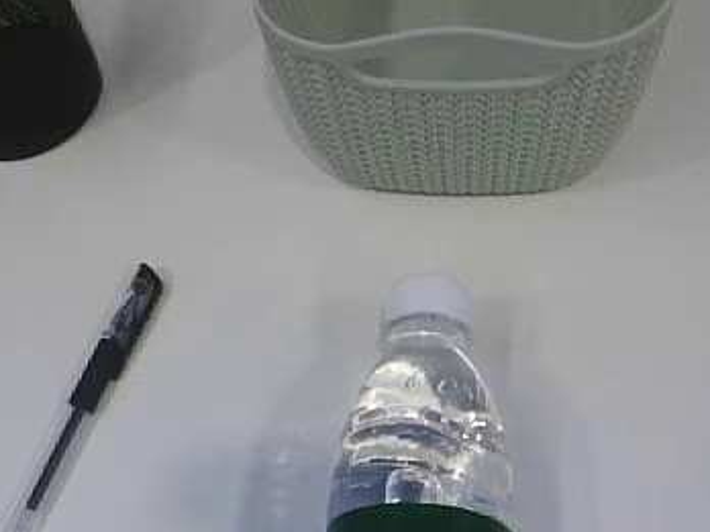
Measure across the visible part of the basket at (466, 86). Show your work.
Real size ≈ 13.3 cm
Edge pixels: (276, 79), (647, 79)
Apparent size = 647 - 276 = 371 px
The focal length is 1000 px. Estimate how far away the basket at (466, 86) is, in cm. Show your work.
Depth = focal length × real size / apparent size = 1000 × 13.3 / 371 = 35.8 cm
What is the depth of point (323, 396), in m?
0.383
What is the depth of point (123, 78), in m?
0.473
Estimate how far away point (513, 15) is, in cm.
45.9
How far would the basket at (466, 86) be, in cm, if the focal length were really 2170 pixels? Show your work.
Depth = focal length × real size / apparent size = 2170 × 13.3 / 371 = 77.8 cm
